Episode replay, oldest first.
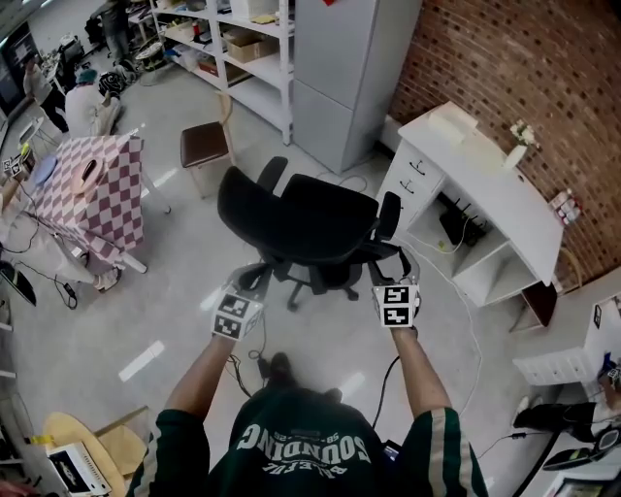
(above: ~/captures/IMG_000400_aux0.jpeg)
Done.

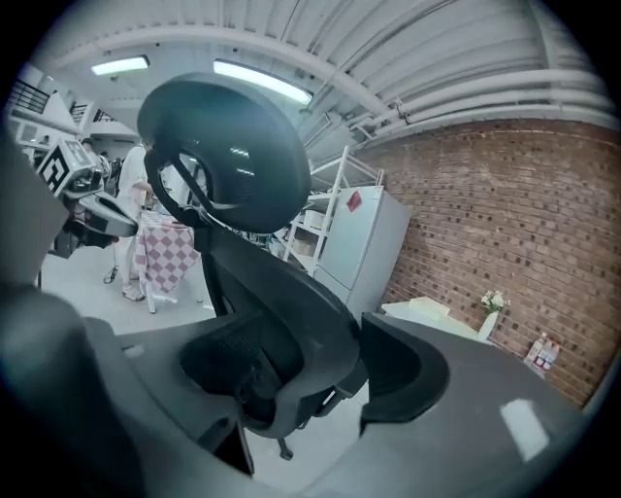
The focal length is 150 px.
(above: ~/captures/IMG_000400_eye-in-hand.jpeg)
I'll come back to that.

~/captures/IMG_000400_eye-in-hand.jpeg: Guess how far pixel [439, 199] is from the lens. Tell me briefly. Its depth is about 107.4cm.
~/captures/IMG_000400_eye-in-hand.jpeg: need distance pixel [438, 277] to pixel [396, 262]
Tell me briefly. Around 43.9cm.
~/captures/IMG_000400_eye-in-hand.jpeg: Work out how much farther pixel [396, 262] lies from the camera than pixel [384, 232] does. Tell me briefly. About 25.3cm further away.
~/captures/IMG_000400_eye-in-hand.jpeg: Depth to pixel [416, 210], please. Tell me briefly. Maybe 128.9cm.
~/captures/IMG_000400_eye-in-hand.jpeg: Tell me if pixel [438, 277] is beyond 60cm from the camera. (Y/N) Y
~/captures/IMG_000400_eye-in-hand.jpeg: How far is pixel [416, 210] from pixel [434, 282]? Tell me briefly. Close to 73.4cm.
